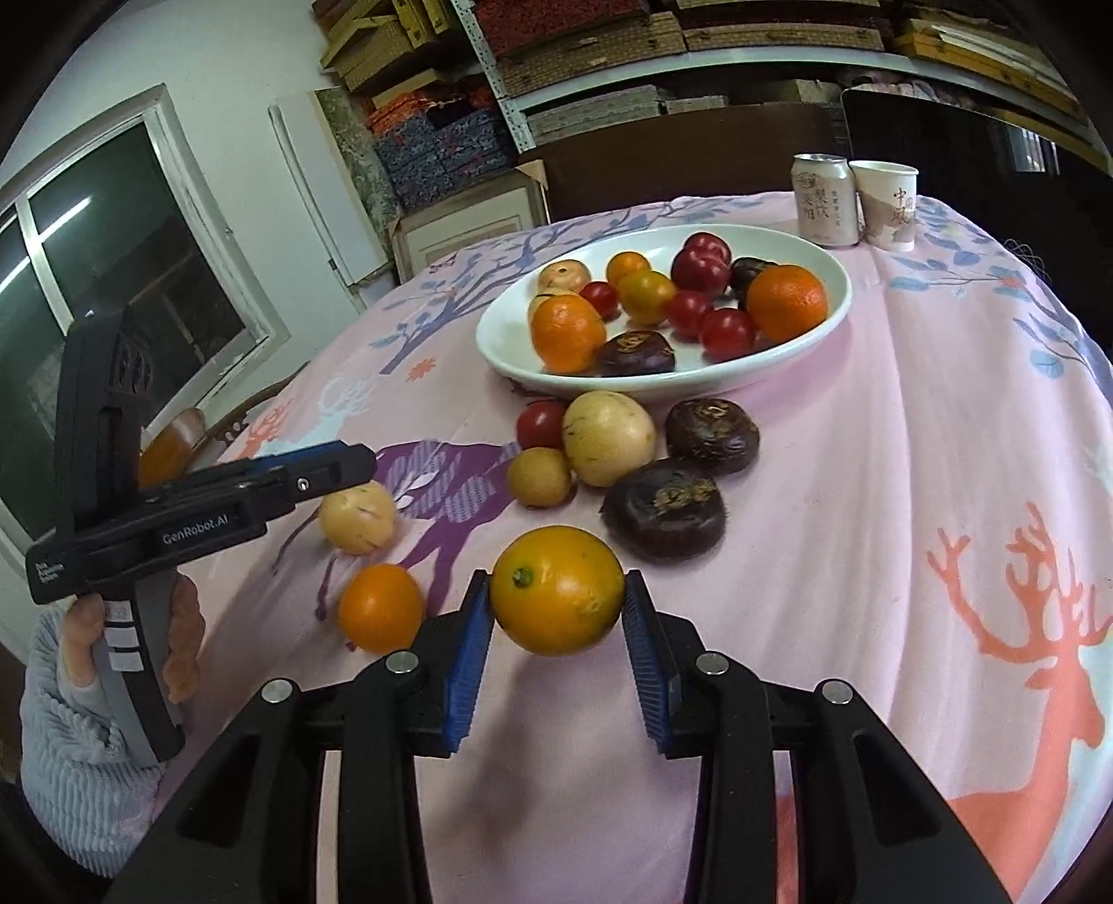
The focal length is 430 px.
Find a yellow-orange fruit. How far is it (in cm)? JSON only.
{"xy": [557, 590], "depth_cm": 10.4}
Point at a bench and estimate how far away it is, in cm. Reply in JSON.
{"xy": [870, 487], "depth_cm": 14.2}
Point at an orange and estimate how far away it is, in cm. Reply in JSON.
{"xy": [381, 607], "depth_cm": 15.1}
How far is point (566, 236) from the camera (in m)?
0.524
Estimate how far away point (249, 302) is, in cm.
105.6
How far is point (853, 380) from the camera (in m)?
0.185
